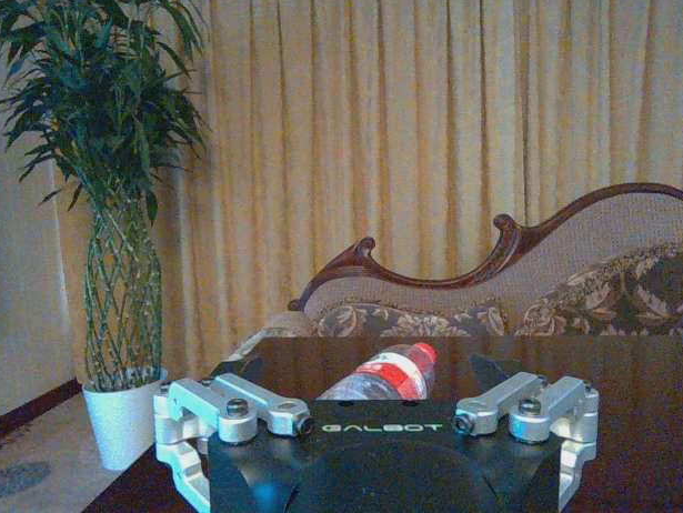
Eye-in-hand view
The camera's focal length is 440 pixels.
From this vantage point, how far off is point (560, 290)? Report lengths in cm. 155 centimetres
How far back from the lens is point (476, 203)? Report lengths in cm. 225 centimetres
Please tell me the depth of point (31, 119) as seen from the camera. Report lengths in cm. 169 centimetres
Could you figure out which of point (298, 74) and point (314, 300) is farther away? point (298, 74)
